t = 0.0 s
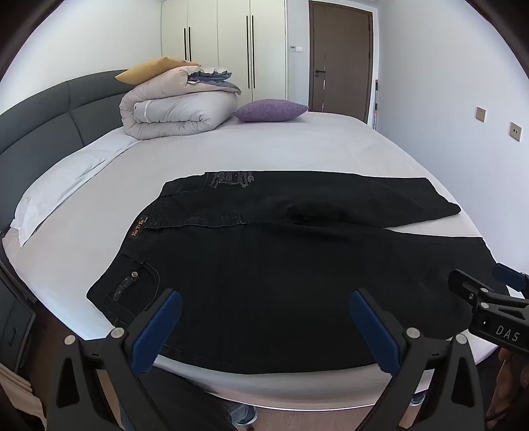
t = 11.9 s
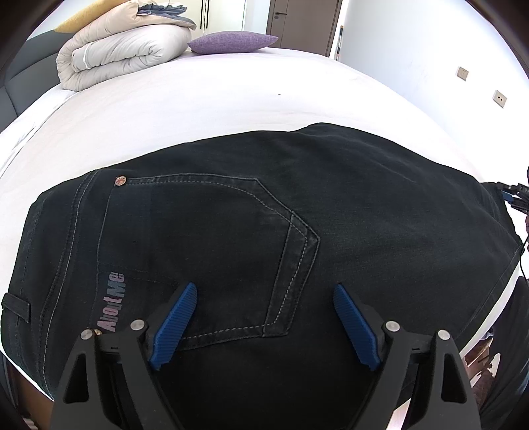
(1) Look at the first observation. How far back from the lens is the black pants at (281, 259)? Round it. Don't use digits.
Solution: eleven inches
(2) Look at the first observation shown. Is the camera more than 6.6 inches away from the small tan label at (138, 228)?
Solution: yes
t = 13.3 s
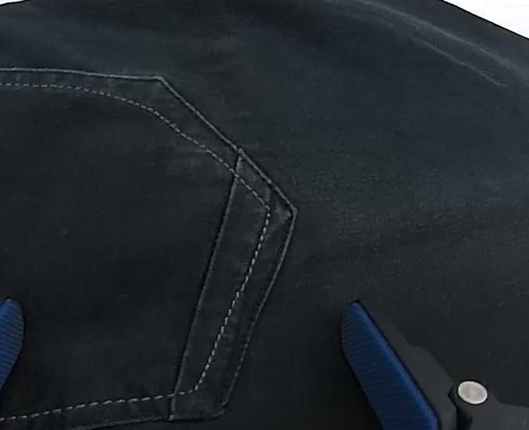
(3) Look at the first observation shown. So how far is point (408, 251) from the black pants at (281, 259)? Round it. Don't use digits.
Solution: nine inches
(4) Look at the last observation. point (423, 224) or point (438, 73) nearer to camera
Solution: point (423, 224)
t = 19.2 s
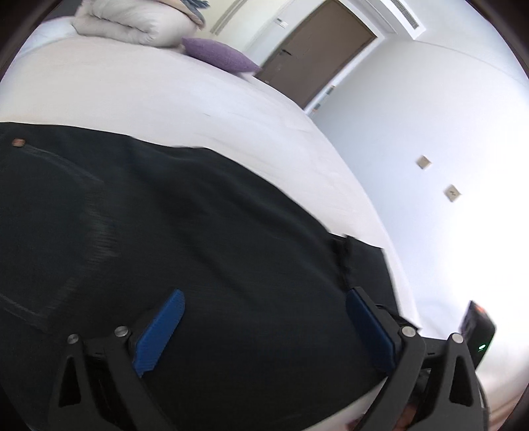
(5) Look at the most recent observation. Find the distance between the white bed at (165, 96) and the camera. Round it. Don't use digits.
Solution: twelve inches
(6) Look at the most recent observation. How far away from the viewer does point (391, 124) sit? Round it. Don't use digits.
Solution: fifty-eight inches
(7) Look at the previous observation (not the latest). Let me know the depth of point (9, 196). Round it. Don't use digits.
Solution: five inches
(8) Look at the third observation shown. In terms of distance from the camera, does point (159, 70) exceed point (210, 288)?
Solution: yes
